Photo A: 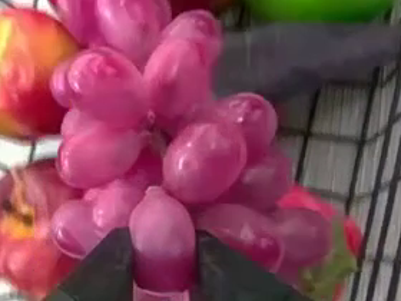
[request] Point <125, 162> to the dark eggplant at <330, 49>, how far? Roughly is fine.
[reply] About 123 mm.
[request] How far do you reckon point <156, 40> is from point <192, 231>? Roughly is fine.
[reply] About 47 mm.
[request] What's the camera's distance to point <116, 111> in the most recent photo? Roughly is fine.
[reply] About 101 mm.
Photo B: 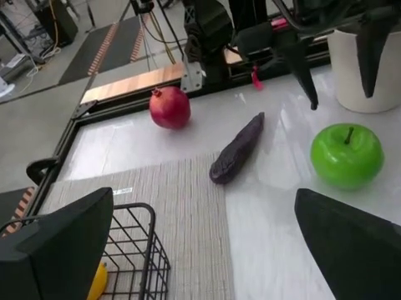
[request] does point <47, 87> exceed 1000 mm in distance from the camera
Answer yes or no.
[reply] Yes.
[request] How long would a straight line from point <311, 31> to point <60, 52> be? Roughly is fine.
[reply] About 4321 mm.
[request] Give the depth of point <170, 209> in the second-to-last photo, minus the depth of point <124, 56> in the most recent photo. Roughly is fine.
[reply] -2876 mm.
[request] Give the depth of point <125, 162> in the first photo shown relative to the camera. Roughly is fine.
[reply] About 101 mm.
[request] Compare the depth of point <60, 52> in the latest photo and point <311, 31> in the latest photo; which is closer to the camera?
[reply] Point <311, 31> in the latest photo.
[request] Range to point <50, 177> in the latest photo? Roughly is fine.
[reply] About 544 mm.
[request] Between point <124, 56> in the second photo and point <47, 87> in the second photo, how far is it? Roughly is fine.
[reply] About 1026 mm.
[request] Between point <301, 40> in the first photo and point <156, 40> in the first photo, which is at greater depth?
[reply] Point <301, 40> in the first photo.
